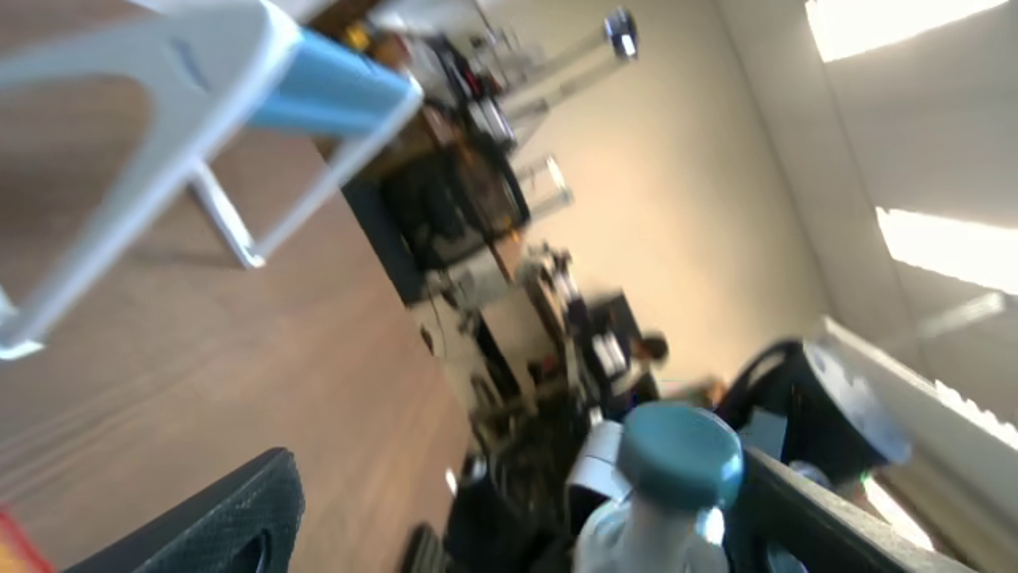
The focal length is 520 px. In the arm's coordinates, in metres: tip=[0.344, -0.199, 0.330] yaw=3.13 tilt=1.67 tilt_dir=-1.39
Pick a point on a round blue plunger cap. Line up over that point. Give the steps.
Round blue plunger cap: pixel (681, 446)
Going straight down, the gripper lands: below the picture
Offset right in the picture ≈ 0.001 m
Offset up in the picture ≈ -0.009 m (measured parallel to the ground, though from here the point appears above the landing spot)
Picture right, in the arm's axes = (cos(yaw), sin(yaw)) = (cos(3.13), sin(3.13)) = (-1.000, 0.012)
Picture up, in the arm's axes = (-sin(yaw), cos(yaw)) = (-0.012, -1.000)
Move = offset right × picture right + offset up × picture up = 0.001 × (-1.000, 0.012) + (-0.009) × (-0.012, -1.000) = (-0.001, 0.009) m
New position = tip + move = (0.344, -0.199) + (-0.001, 0.009) = (0.343, -0.190) m
Distance to move = √((-0.001)² + 0.009²) = 0.009 m
Lined up already (within 0.02 m)? 0.009 < 0.02, so yes
